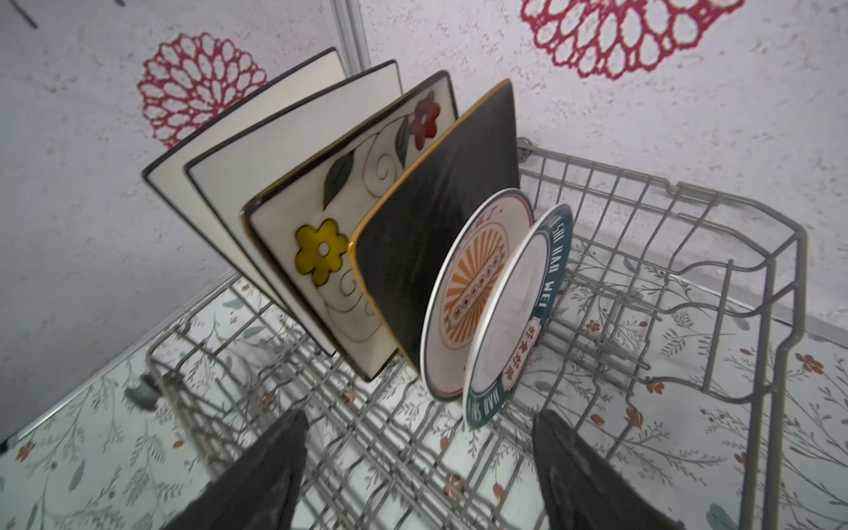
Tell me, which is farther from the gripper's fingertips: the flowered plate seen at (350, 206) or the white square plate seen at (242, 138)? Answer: the white square plate
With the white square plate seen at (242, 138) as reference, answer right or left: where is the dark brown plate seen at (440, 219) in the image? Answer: right
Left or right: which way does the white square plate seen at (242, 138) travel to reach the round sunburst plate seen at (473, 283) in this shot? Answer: right
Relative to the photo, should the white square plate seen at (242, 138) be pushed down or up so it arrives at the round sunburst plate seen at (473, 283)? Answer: down
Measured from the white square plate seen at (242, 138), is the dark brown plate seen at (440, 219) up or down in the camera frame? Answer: down
